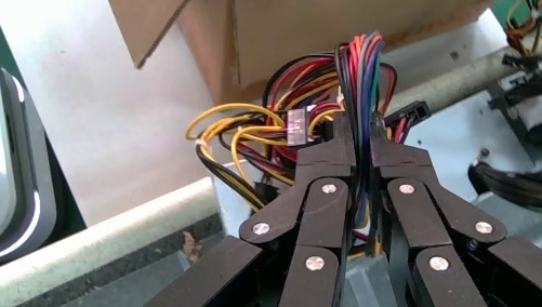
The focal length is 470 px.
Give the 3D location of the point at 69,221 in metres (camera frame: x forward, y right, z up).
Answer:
(1.214, -0.481, -0.161)

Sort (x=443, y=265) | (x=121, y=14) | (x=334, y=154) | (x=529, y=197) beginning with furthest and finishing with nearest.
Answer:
1. (x=121, y=14)
2. (x=529, y=197)
3. (x=334, y=154)
4. (x=443, y=265)

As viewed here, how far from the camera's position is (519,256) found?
0.088m

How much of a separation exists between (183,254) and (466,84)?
10.95 inches

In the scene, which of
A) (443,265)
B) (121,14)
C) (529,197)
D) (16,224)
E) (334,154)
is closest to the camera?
(443,265)

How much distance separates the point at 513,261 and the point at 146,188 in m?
0.452

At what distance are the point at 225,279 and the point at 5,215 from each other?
0.921m

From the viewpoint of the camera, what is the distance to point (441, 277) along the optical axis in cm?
8.4

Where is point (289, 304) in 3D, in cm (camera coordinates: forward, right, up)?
(8.2, 0.3, -2.6)

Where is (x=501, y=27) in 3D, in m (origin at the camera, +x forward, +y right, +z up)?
(0.616, 0.322, 0.176)

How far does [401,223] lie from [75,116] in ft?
1.584

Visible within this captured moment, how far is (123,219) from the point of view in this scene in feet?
1.095

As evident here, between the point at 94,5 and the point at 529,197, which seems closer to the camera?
the point at 529,197

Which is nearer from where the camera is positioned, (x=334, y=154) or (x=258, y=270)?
(x=258, y=270)

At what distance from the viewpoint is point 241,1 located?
0.985ft

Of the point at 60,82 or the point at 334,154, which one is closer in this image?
the point at 334,154

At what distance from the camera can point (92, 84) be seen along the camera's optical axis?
529 millimetres

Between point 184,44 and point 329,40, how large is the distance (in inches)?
8.51

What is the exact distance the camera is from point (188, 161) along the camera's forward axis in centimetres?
51.3

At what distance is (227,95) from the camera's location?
450 mm

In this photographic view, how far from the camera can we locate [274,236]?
0.101 meters

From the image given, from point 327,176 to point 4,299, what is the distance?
0.276 m

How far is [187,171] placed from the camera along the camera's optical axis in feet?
1.674
